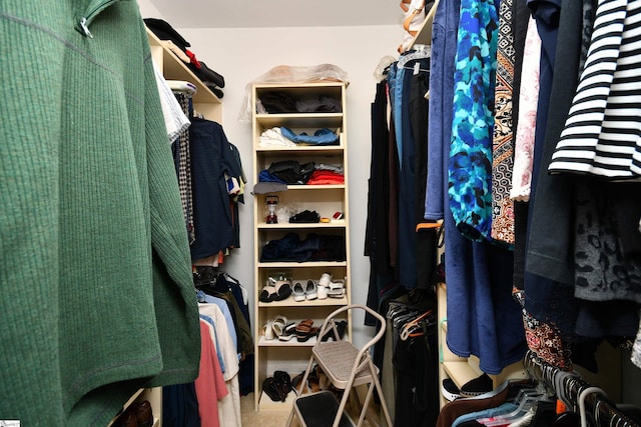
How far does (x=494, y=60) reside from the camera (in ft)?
2.60

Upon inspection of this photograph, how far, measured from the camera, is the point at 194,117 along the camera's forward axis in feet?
5.94

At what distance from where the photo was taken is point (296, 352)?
7.96 ft

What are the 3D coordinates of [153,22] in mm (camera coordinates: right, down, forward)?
(-781, -896, 1596)

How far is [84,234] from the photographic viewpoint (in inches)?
19.0

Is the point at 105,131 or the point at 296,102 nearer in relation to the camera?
the point at 105,131

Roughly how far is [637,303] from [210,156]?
69.6 inches

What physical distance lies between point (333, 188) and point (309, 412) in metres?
1.29

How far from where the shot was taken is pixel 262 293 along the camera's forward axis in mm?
2191

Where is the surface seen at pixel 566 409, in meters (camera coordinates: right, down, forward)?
(0.56, 0.45, 0.78)

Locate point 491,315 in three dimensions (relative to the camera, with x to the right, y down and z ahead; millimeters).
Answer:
(418, 250, 834)

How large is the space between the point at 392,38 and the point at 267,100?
1000 millimetres

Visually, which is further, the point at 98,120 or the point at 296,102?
the point at 296,102

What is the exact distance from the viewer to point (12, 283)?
13.6 inches

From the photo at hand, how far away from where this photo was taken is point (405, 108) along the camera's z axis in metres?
1.41

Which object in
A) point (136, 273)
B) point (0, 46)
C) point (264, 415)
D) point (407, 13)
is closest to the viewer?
point (0, 46)

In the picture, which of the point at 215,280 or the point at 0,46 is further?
the point at 215,280

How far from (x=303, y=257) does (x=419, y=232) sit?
1.06 metres

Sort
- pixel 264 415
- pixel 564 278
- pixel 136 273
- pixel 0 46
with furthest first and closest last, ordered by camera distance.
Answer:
1. pixel 264 415
2. pixel 136 273
3. pixel 564 278
4. pixel 0 46

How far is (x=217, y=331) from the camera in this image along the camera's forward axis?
5.57 ft

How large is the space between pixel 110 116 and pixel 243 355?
6.26 ft

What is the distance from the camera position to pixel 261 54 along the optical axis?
242 centimetres

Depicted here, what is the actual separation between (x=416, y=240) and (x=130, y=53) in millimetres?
1078
